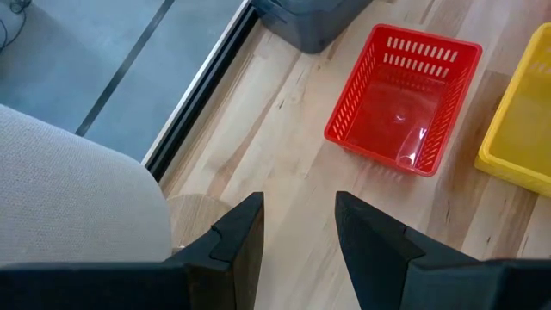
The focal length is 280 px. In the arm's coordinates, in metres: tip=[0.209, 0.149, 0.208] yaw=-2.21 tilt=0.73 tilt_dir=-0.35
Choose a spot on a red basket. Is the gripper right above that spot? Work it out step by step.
Red basket: at (393, 119)
Spot straight below the gripper: (336, 239)
Offset right in the picture ≈ 0.077 m
Offset up in the picture ≈ 0.138 m
Picture right, in the arm's axes = (cos(yaw), sin(yaw)) = (cos(-2.21), sin(-2.21)) = (-0.597, -0.803)
Picture up, in the arm's axes = (-sin(yaw), cos(yaw)) = (0.803, -0.597)
Move = offset right × picture right + offset up × picture up = 0.077 × (-0.597, -0.803) + 0.138 × (0.803, -0.597) = (0.065, -0.144) m
New position = tip + move = (0.209, 0.149) + (0.065, -0.144) = (0.274, 0.005) m
Distance to move = √(0.065² + (-0.144)²) = 0.158 m
Lined up (within 0.02 m)? 0.158 ≥ 0.02, so no
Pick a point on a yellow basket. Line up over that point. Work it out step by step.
Yellow basket: at (515, 149)
Spot straight below the gripper: (336, 239)
Offset right in the picture ≈ 0.193 m
Offset up in the picture ≈ 0.089 m
Picture right, in the arm's axes = (cos(yaw), sin(yaw)) = (cos(-2.21), sin(-2.21)) = (-0.597, -0.803)
Picture up, in the arm's axes = (-sin(yaw), cos(yaw)) = (0.803, -0.597)
Move = offset right × picture right + offset up × picture up = 0.193 × (-0.597, -0.803) + 0.089 × (0.803, -0.597) = (-0.044, -0.208) m
New position = tip + move = (0.209, 0.149) + (-0.044, -0.208) = (0.165, -0.059) m
Distance to move = √((-0.044)² + (-0.208)²) = 0.213 m
Already lined up (within 0.02 m)? 0.213 ≥ 0.02, so no
